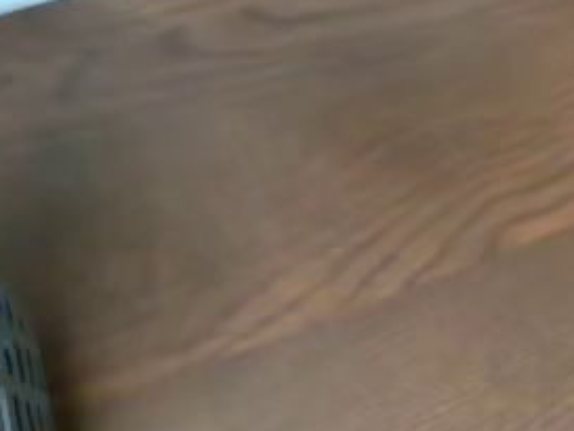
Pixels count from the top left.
camera range to the spot at column 272, row 51: 0.600 m
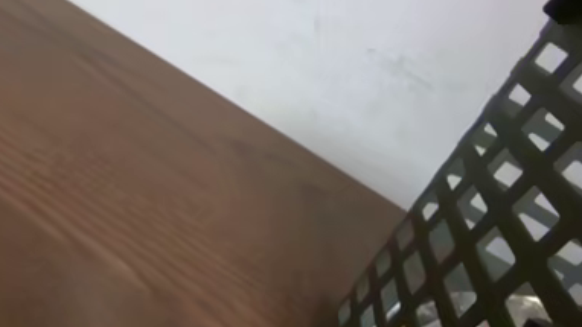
camera range to the basket wall at column 491, row 221: 0.228 m
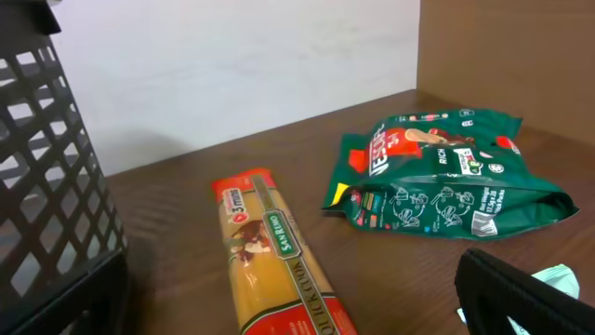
camera range to the long orange pasta packet at column 278, row 261: 0.288 m
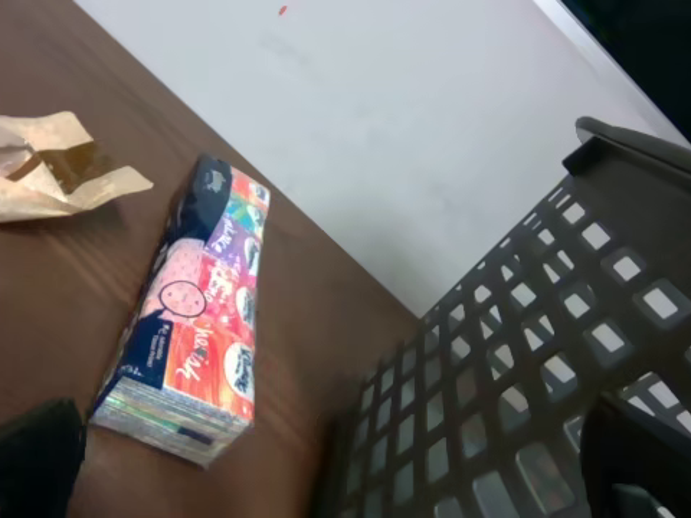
camera range to the colourful tissue pack at column 193, row 324: 0.249 m
